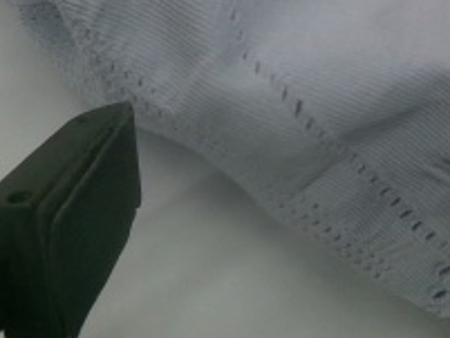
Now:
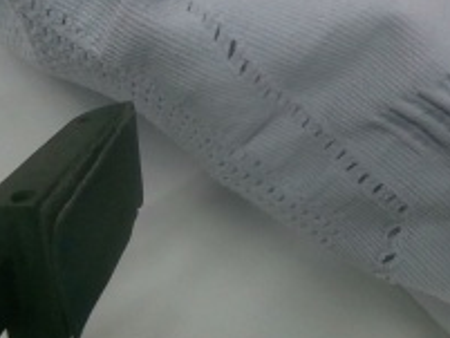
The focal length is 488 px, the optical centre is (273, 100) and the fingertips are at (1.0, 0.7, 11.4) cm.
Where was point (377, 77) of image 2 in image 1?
[431, 127]
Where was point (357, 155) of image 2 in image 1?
[411, 203]
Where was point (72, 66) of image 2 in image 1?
[145, 120]
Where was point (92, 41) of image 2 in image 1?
[167, 100]
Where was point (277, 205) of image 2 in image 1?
[333, 243]
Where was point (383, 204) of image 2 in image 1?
[436, 248]
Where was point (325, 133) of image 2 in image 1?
[381, 180]
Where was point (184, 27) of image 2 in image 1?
[254, 90]
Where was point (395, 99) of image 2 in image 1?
[449, 150]
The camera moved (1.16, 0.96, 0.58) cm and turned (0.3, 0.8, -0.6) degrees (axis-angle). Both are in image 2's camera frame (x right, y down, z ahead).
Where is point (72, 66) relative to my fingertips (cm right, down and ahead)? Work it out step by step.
In image 1: (145, 120)
Lens distortion: small
Without the rotation = (145, 120) rotated by (-0.3, -0.8, 0.6) degrees = (137, 121)
Disparity in x = 137 - 72 = 65 px
Pixels from centre = 137 - 273 = -136 px
Depth = (focal length × move right - pixels from centre × move ahead) / disparity = (488 × 1.16 - (-136) × 0.58) / 65 = (566.08 - (-78.88)) / 65 = 644.96 / 65 = 9.9 cm
Right of the camera = (x - centre x) × depth / focal length = (72 - 273) × 9.9 / 488 = -4.1 cm
Down from the camera = (y - centre y) × depth / focal length = (66 - 100) × 9.9 / 488 = -0.7 cm
From the fingertips = (right, down, depth) - fingertips = (-4.1, -0.7, 9.9) - (1.0, 0.7, 11.4) = (-5.1, -1.4, -1.5) cm
Would closing now pinch that exact spot? no
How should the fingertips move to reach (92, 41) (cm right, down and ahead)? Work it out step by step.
In image 1: (167, 100)
Lens distortion: small
Without the rotation = (167, 100) rotated by (-0.3, -0.8, 0.6) degrees = (160, 101)
Disparity in x = 160 - 92 = 68 px
Pixels from centre = 160 - 273 = -113 px
Depth = (focal length × move right - pixels from centre × move ahead) / disparity = (488 × 1.16 - (-113) × 0.58) / 68 = (566.08 - (-65.54)) / 68 = 631.62 / 68 = 9.3 cm
Right of the camera = (x - centre x) × depth / focal length = (92 - 273) × 9.3 / 488 = -3.4 cm
Down from the camera = (y - centre y) × depth / focal length = (41 - 100) × 9.3 / 488 = -1.1 cm
From the fingertips = (right, down, depth) - fingertips = (-3.4, -1.1, 9.3) - (1.0, 0.7, 11.4) = (-4.4, -1.8, -2.1) cm
Would closing now pinch that exact spot? no
